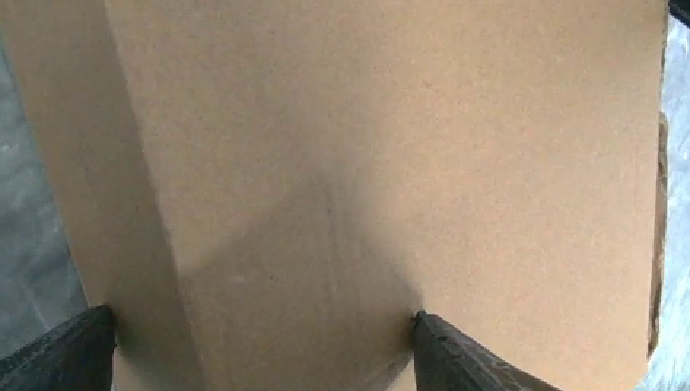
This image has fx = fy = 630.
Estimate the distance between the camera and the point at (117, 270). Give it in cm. 12.6 cm
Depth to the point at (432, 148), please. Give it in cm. 14.2 cm
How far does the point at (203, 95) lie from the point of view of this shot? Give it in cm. 10.4 cm
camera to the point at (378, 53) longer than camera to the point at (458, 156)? No
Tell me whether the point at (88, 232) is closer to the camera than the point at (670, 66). Yes
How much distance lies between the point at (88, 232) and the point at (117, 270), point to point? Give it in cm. 1.3 cm
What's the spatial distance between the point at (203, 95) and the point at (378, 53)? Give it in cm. 4.0 cm
